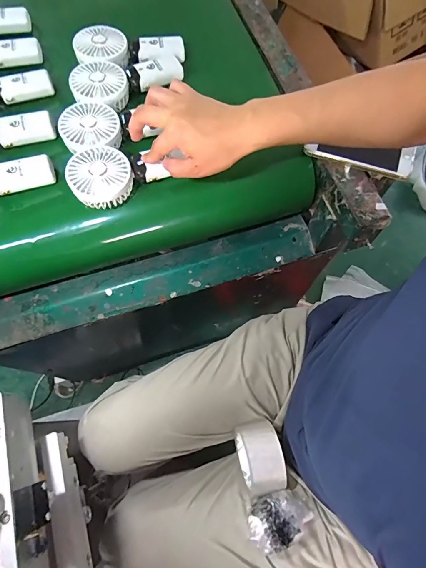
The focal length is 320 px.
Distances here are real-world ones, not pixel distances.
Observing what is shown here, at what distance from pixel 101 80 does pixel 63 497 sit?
0.58m

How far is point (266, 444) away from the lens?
1.482 ft

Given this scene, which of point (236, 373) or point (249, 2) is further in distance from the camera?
point (249, 2)

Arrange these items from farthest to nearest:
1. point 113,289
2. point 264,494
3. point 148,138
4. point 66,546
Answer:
1. point 113,289
2. point 148,138
3. point 264,494
4. point 66,546

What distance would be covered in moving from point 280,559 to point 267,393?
21.3 cm

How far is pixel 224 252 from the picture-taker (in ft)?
2.00

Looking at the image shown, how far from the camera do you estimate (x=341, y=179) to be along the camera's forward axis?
1.589 feet

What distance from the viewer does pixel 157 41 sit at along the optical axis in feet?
1.84

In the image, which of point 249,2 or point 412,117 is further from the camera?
point 249,2

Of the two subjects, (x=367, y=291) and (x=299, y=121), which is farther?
(x=367, y=291)

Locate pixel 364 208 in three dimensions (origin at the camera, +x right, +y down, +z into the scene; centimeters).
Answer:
(21.9, -10.8, 46.6)

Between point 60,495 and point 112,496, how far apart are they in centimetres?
45.2

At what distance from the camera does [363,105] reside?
35.1 centimetres

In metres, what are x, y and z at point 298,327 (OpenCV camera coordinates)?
(0.139, 0.070, 0.524)

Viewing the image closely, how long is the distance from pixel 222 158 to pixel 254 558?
0.53m

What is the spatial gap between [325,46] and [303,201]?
110.0 centimetres

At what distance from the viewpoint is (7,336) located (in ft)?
1.86

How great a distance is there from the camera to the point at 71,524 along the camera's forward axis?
358mm

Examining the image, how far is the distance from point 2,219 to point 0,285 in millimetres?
109

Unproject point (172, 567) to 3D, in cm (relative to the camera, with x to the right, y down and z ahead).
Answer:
(-5.4, 37.8, 43.2)

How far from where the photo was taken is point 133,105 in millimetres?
545

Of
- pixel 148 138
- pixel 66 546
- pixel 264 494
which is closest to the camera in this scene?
pixel 66 546

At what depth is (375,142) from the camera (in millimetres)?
385
